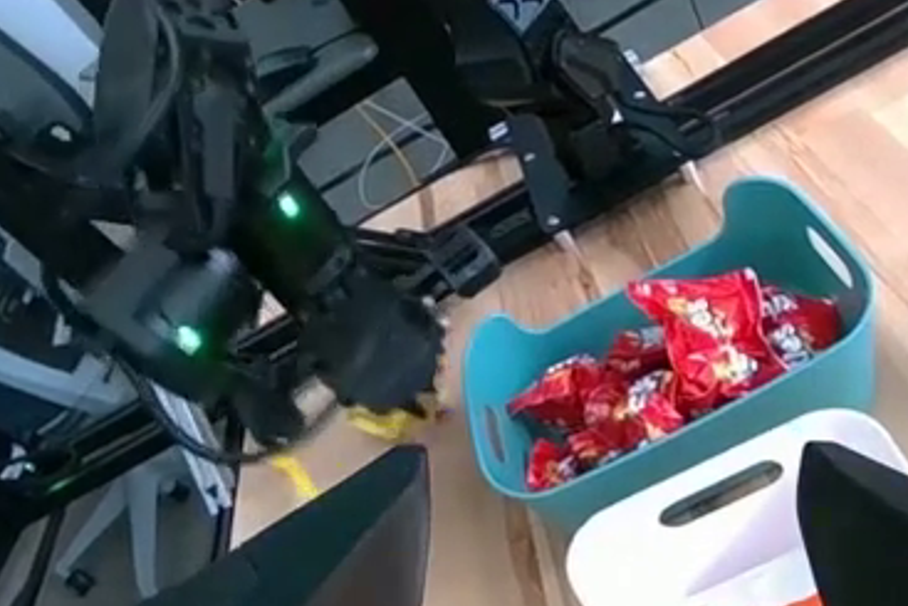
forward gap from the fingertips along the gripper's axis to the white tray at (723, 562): 21.3 centimetres
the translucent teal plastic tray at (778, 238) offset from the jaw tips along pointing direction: 34.5 centimetres
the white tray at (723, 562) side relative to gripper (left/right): right
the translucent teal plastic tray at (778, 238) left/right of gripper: right
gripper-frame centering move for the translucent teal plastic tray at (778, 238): 11.6 centimetres right, 4.9 centimetres down
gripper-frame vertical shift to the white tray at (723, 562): 16.9 centimetres down
